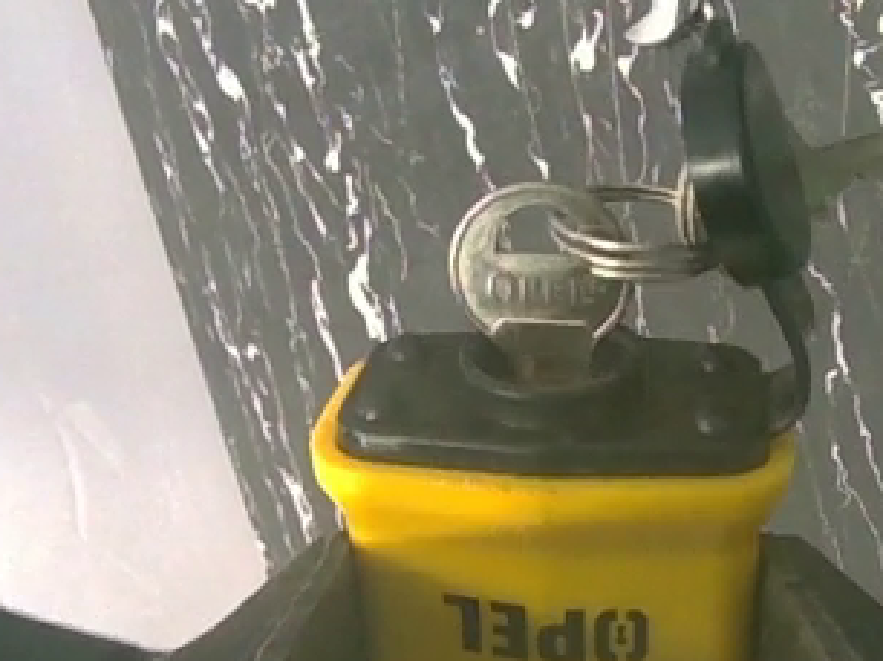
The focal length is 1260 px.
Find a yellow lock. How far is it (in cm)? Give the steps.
Pixel: (558, 590)
Opposite edges: (348, 526), (753, 589)
Span in pixels = sqrt((753 - 348)^2 + (589 - 526)^2) = 410 px
True span ≈ 4.3 cm
Distance = focal length * true span / span in pixels = 1260 * 4.3 / 410 = 13.2 cm
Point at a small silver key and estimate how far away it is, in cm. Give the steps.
Pixel: (541, 301)
Opposite edges: (539, 183), (539, 379)
Span in pixels = 379 - 183 = 196 px
True span ≈ 2.0 cm
Distance = focal length * true span / span in pixels = 1260 * 2.0 / 196 = 12.9 cm
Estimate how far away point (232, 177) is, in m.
0.63
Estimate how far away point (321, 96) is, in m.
0.52
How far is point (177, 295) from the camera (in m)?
0.76
